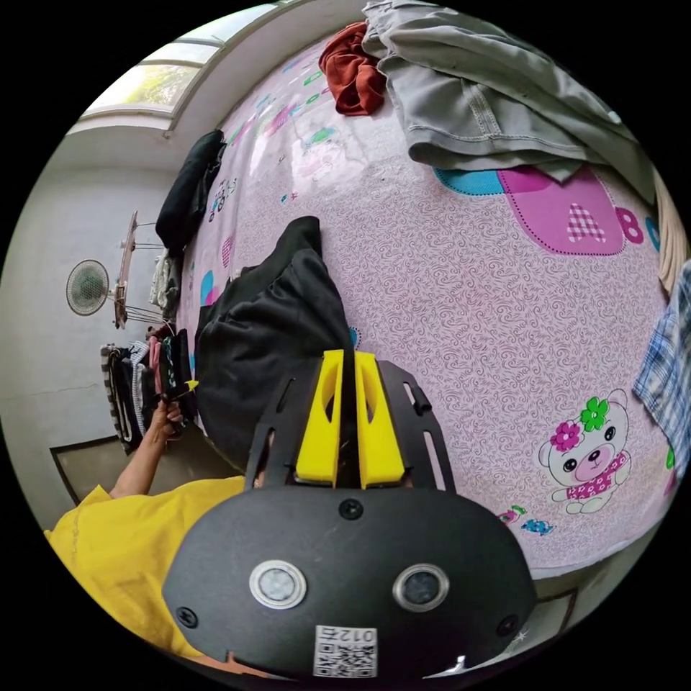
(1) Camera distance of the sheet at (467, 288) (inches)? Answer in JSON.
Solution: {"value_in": 5.4}
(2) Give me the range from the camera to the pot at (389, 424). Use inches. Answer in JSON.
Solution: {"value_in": null}
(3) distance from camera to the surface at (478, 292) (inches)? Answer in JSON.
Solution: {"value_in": 5.2}
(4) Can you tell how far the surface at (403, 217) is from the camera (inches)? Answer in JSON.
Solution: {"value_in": 6.2}
